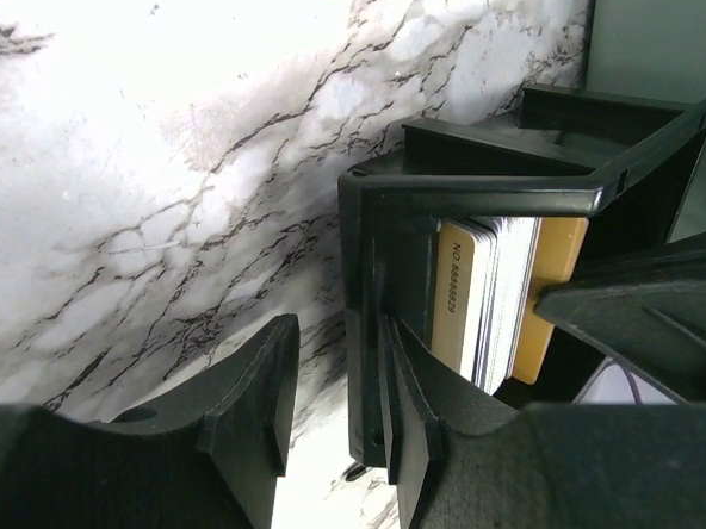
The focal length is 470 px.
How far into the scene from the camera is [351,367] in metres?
0.17

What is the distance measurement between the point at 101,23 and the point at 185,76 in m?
0.02

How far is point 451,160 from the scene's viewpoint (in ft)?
0.51

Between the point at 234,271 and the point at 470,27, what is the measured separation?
13.3cm

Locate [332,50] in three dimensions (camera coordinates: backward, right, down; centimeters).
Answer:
(-14.0, -0.6, -6.4)

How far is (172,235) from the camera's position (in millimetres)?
125

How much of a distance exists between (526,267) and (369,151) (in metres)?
0.07

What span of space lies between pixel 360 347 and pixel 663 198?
171 mm

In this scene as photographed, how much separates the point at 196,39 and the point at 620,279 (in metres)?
0.15

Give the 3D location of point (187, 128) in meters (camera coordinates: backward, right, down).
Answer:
(-0.117, -0.041, -0.034)

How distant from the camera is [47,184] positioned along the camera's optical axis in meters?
0.10

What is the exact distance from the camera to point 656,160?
0.490ft

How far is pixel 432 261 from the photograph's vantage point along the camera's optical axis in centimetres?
13.7

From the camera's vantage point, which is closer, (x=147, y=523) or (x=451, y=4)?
(x=147, y=523)

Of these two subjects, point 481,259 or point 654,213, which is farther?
point 654,213

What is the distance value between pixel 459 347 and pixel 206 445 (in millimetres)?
98

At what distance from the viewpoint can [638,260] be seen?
0.16m

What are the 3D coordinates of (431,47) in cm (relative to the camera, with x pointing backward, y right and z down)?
(-17.1, 2.9, -8.0)

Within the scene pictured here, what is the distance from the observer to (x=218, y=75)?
11.8 centimetres

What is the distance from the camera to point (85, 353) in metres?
0.12

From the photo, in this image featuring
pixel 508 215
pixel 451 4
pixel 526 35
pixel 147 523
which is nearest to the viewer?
pixel 147 523

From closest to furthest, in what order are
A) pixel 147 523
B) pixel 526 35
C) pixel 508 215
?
pixel 147 523
pixel 508 215
pixel 526 35

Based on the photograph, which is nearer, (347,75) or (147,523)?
(147,523)
